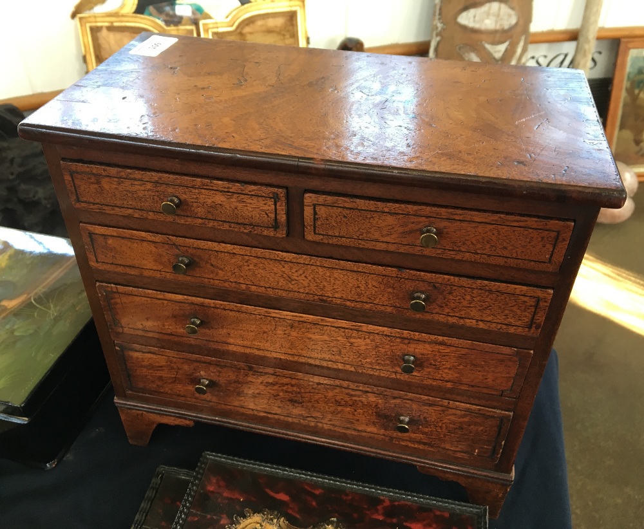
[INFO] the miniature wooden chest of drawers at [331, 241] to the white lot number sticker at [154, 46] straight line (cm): 20.8
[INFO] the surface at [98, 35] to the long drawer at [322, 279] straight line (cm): 40.2
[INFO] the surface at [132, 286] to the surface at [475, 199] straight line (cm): 23.5
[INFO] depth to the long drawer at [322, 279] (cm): 54.5
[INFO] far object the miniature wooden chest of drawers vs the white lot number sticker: white lot number sticker
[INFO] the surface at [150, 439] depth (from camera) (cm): 70.5
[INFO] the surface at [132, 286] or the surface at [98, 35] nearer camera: surface at [132, 286]
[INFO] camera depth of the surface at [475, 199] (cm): 49.1
